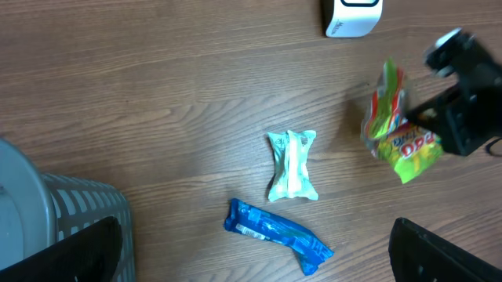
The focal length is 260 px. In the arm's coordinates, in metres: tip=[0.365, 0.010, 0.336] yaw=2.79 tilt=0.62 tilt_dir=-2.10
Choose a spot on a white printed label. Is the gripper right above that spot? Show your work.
White printed label: at (246, 231)
Spot straight below the gripper: (226, 191)
Gap right in the picture ≈ 0.032 m
Gap up in the picture ≈ -0.061 m
Picture right, in the arm's axes = (cos(yaw), sin(yaw)) = (cos(2.79), sin(2.79)) = (-0.939, 0.344)
Picture up, in the arm's axes = (-sin(yaw), cos(yaw)) = (-0.344, -0.939)
Move = gap right × picture right + gap up × picture up = 0.032 × (-0.939, 0.344) + (-0.061) × (-0.344, -0.939) = (-0.009, 0.068) m
New position = tip + move = (0.365, 0.010) + (-0.009, 0.068) = (0.356, 0.078) m
Length of the move = √((-0.009)² + 0.068²) = 0.069 m
Lined up (within 0.02 m)? 0.069 ≥ 0.02, so no
